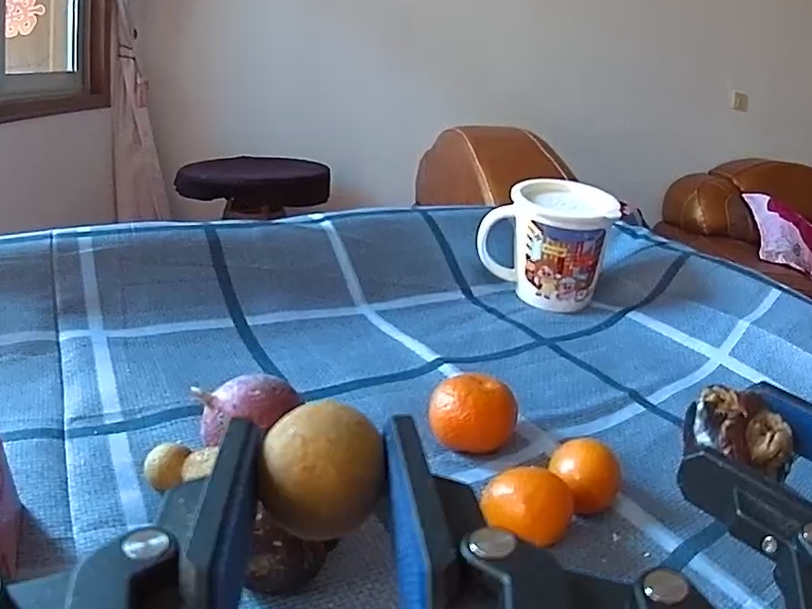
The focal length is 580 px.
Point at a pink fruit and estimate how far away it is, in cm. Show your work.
Location: (260, 398)
Opposite edges: (202, 417), (297, 392)
Size in the image = √((297 − 202)² + (417 − 392)²) = 98 px
Physical size ≈ 4.5 cm
Distance from the camera = focal length × physical size ÷ size in the image = 580 × 4.5 ÷ 98 = 26.6 cm
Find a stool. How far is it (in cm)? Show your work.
Location: (254, 189)
Opposite edges: (175, 187), (329, 187)
Size in the image = 329 − 175 = 154 px
Physical size ≈ 58.1 cm
Distance from the camera = focal length × physical size ÷ size in the image = 580 × 58.1 ÷ 154 = 218.8 cm
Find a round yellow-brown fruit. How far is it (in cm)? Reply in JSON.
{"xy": [323, 453], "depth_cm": 10.3}
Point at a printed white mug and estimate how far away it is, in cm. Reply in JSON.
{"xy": [564, 223], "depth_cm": 43.8}
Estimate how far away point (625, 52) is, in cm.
222.1
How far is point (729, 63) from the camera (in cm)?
215.0
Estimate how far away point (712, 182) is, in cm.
211.5
